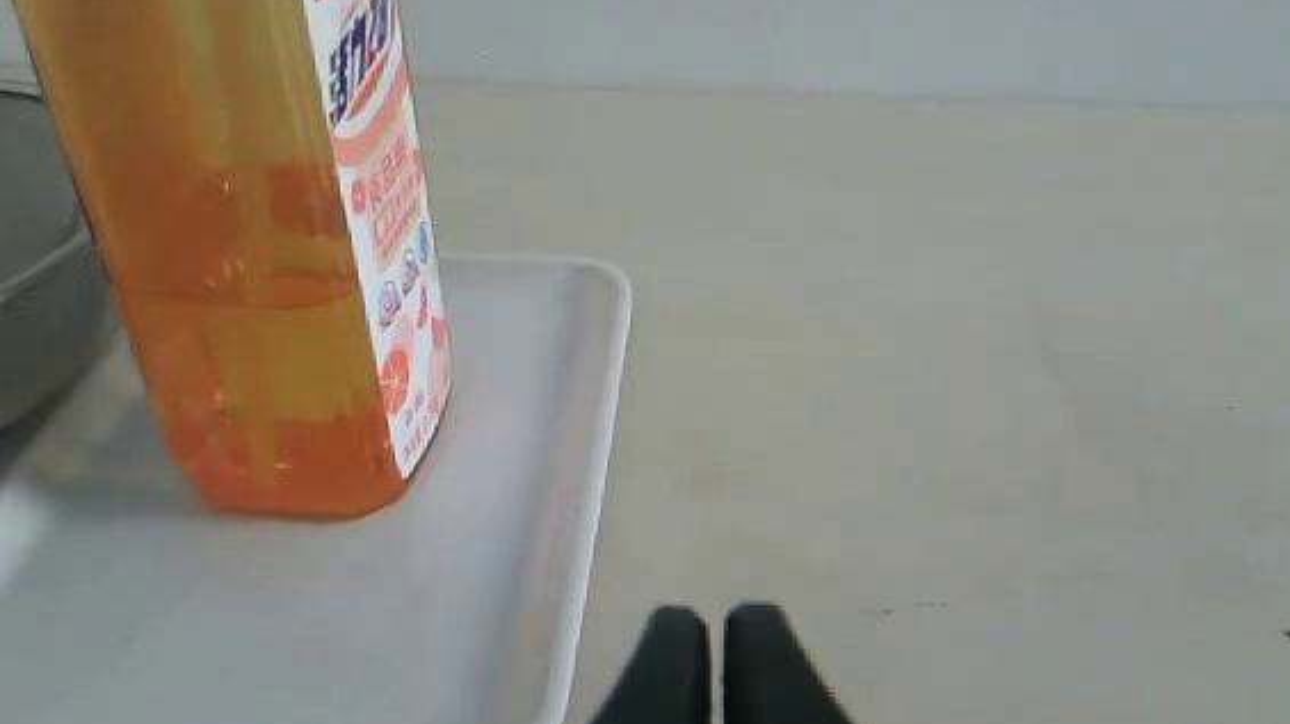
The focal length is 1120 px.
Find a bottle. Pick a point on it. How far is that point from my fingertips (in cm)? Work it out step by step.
Where the fingertips would meet: pixel (721, 684), depth ≈ 12.0 cm
Bottle: pixel (211, 23), depth ≈ 27.5 cm
Forward = object depth - fingertip depth = 27.5 - 12.0 = 15.5 cm
Right of the fingertips ≈ -12.4 cm
Down from the fingertips ≈ -11.9 cm
Distance = sqrt(forward^2 + right^2 + down^2) = sqrt(15.5^2 + (-12.4)^2 + (-11.9)^2) = 23.1 cm
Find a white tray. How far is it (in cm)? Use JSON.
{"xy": [377, 658], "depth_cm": 33.0}
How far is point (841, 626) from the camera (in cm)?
34.4
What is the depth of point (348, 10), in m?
0.300
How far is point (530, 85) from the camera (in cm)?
67.4
